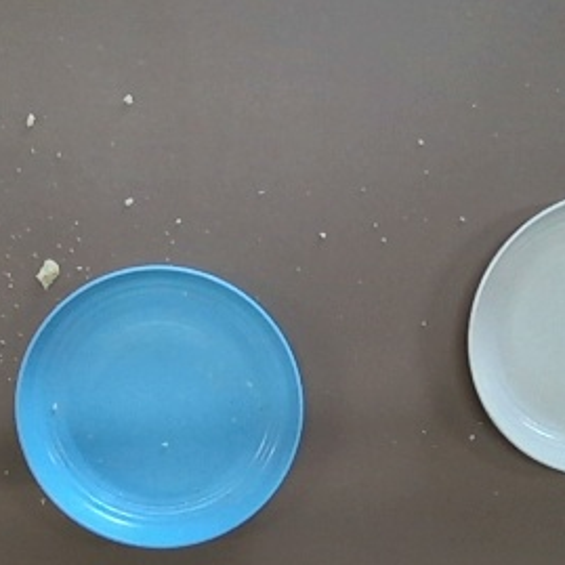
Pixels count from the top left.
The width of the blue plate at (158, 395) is 20 cm.
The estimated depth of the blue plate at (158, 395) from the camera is 58 cm.
